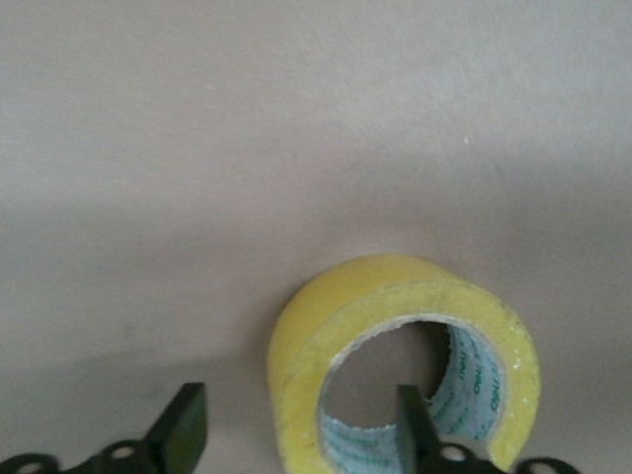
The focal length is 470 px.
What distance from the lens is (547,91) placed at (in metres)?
0.22

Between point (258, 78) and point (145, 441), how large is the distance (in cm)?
14.5

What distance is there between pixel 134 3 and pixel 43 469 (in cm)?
16.7

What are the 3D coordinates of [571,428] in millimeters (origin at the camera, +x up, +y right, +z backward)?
(-107, 142, -254)

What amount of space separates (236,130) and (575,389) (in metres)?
0.22

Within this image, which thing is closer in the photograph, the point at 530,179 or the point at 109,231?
the point at 109,231

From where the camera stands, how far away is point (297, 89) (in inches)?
8.01

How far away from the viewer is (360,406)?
22.7cm

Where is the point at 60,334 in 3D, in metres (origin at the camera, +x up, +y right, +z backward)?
(-0.042, -0.110, -0.204)

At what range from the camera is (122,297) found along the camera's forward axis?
206 mm

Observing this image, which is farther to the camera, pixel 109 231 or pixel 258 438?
pixel 258 438

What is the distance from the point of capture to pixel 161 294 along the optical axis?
20.8 cm

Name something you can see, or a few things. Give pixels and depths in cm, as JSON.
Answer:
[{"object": "yellowish tape roll", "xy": [350, 314], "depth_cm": 16.6}]

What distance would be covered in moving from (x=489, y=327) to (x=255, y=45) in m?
0.15

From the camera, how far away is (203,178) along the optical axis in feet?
0.67

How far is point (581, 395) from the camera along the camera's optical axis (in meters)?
0.25

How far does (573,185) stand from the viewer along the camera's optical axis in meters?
0.23

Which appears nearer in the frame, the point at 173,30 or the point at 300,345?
the point at 300,345
